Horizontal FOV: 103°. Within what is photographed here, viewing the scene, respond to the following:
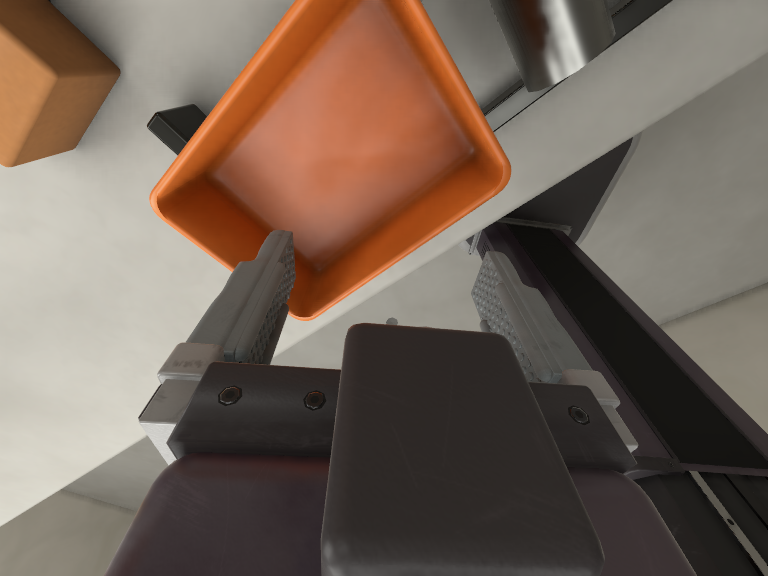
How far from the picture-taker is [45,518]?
2538 mm

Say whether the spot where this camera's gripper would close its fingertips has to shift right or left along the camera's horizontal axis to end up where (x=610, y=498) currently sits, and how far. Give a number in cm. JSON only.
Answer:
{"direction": "right", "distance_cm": 4.0}

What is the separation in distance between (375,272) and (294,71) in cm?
10.7

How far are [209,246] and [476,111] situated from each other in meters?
0.14

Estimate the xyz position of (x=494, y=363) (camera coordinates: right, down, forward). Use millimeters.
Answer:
(19, 13, 52)

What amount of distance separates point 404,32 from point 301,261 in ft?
0.46

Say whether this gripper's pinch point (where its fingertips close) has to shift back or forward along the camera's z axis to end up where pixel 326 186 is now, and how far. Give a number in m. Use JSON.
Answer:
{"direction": "forward", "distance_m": 0.028}

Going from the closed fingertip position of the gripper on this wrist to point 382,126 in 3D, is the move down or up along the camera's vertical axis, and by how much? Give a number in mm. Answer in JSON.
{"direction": "up", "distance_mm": 76}

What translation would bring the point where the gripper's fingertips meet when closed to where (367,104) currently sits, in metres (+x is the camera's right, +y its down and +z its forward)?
(-0.011, -0.084, 0.002)

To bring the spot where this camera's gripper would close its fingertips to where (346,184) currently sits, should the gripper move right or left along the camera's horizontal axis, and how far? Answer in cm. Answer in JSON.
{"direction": "left", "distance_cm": 2.5}

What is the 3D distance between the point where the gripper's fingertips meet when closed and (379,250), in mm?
20

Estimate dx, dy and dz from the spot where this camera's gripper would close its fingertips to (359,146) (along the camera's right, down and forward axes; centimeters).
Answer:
(-1.6, -6.8, 1.4)

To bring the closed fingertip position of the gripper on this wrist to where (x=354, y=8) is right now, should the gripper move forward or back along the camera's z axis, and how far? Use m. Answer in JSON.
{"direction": "back", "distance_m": 0.021}

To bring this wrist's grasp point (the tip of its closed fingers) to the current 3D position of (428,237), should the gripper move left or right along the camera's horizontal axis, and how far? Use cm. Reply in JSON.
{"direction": "right", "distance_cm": 1.9}

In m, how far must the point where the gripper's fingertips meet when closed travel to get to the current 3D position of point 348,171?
0.07

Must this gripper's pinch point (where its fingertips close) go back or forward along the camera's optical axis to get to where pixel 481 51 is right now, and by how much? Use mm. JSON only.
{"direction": "forward", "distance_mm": 60}

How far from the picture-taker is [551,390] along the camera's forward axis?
76 mm

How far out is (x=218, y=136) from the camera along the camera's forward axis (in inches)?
5.44

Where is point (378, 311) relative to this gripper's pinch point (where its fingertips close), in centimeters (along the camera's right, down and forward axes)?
(-2.8, 12.0, 124.3)

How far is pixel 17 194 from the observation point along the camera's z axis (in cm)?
28.5
